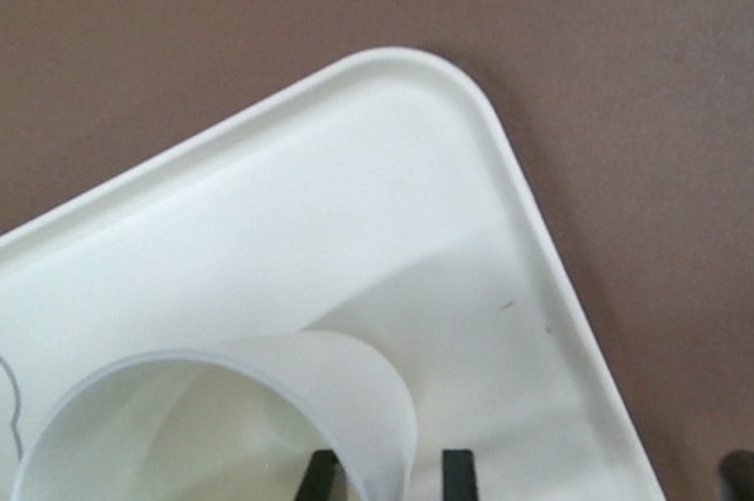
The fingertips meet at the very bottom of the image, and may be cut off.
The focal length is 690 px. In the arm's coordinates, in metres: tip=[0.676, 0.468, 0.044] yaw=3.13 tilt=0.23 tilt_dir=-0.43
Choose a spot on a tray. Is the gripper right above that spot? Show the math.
Tray: pixel (362, 207)
Going straight down, the gripper lands at: (397, 475)
Error right in the picture ≈ -0.019 m
Error up in the picture ≈ 0.069 m
Picture right, in the arm's axes = (cos(yaw), sin(yaw)) = (cos(3.13), sin(3.13)) = (-1.000, 0.012)
Picture up, in the arm's axes = (-sin(yaw), cos(yaw)) = (-0.012, -1.000)
Move = error right * picture right + error up * picture up = -0.019 * (-1.000, 0.012) + 0.069 * (-0.012, -1.000) = (0.018, -0.069) m
New position = tip + move = (0.676, 0.468) + (0.018, -0.069) = (0.694, 0.399) m
Length of the move = sqrt(0.018^2 + (-0.069)^2) = 0.071 m
Lined up (within 0.02 m)? 0.071 >= 0.02, so no
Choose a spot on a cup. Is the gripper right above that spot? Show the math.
Cup: pixel (177, 447)
Going straight down, the gripper lands at: (397, 475)
Error right in the picture ≈ -0.060 m
Error up in the picture ≈ 0.004 m
Picture right, in the arm's axes = (cos(yaw), sin(yaw)) = (cos(3.13), sin(3.13)) = (-1.000, 0.012)
Picture up, in the arm's axes = (-sin(yaw), cos(yaw)) = (-0.012, -1.000)
Move = error right * picture right + error up * picture up = -0.060 * (-1.000, 0.012) + 0.004 * (-0.012, -1.000) = (0.060, -0.005) m
New position = tip + move = (0.676, 0.468) + (0.060, -0.005) = (0.736, 0.463) m
Length of the move = sqrt(0.060^2 + (-0.005)^2) = 0.060 m
Lined up (within 0.02 m)? 0.060 >= 0.02, so no
